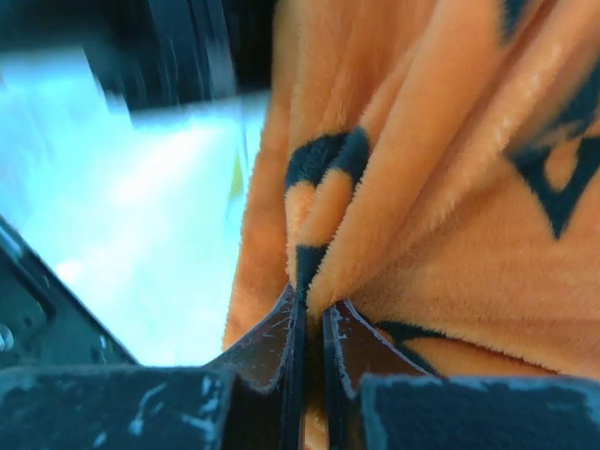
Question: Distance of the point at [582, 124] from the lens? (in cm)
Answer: Estimated at 16.4 centimetres.

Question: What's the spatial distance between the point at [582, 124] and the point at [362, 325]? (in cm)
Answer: Best guess: 13.5 centimetres.

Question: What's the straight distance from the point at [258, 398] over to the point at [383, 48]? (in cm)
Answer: Around 14.5 centimetres.

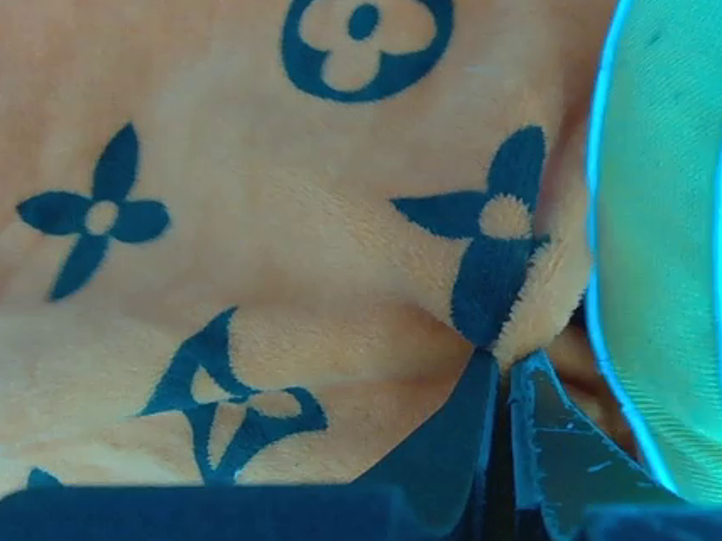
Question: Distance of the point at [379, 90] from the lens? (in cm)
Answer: Estimated at 16.8 centimetres.

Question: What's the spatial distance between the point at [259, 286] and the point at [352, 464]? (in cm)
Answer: Best guess: 4.3 centimetres.

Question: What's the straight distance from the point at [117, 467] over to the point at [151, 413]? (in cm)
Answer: Around 1.3 centimetres.

